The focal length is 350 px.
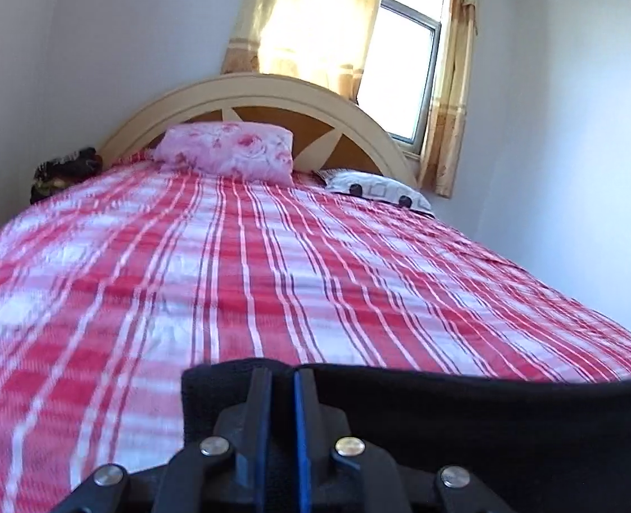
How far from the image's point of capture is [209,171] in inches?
46.18

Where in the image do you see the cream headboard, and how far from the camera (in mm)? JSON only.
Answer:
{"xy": [259, 91], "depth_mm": 1593}

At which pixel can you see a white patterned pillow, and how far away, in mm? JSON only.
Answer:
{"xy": [377, 188], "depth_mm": 1580}

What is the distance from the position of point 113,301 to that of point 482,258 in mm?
1033

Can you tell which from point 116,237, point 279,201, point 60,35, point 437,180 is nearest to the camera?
point 116,237

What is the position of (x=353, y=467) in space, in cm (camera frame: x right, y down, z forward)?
(0.9, 4.2, 6.1)

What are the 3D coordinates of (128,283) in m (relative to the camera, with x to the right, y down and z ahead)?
(-0.197, 0.025, 0.327)

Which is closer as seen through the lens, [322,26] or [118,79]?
[118,79]

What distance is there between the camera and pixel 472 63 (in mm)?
1831

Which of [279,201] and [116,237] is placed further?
[279,201]

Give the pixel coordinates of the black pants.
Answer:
[489, 432]

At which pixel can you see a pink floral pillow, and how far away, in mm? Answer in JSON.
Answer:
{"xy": [228, 152], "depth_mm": 1206}

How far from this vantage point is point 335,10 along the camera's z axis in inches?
61.94

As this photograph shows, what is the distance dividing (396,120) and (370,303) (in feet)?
6.082

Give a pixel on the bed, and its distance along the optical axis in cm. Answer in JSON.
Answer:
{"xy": [236, 269], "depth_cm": 43.5}

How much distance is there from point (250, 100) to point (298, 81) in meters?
0.261

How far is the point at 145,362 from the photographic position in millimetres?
226

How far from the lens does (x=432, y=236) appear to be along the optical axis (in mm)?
1127

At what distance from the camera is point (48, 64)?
1.201m

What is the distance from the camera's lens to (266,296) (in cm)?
38.4

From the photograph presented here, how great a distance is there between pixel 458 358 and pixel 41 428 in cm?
39.9

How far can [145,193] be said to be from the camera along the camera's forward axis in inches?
29.30
